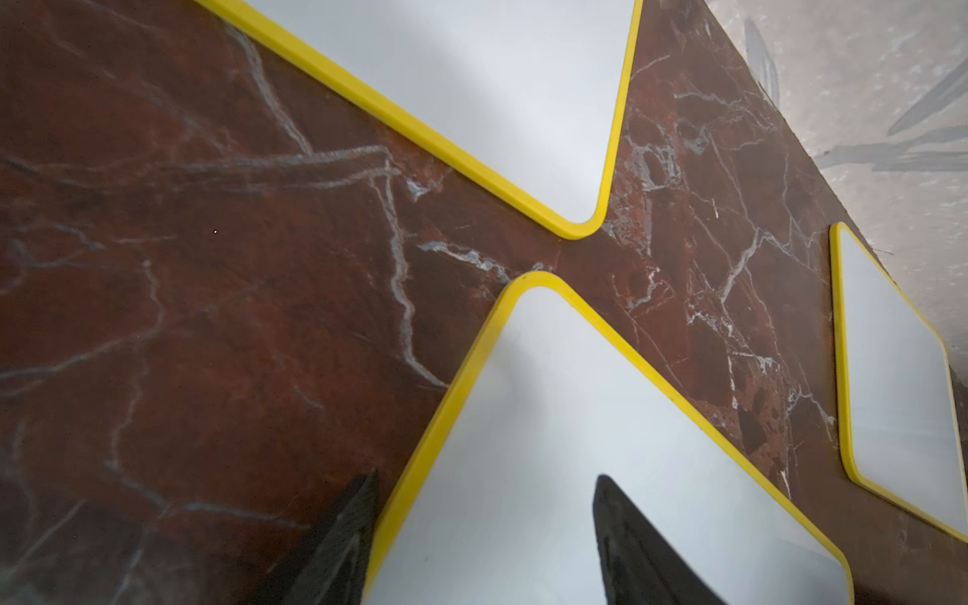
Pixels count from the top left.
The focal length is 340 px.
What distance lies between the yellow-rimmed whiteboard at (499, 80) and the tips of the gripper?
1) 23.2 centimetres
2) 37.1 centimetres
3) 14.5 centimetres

3

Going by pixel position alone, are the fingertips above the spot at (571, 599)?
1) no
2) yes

2

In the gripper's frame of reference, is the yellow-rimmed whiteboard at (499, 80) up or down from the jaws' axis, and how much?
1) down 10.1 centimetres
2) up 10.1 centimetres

2

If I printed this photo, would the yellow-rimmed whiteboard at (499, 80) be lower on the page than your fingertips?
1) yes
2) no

2

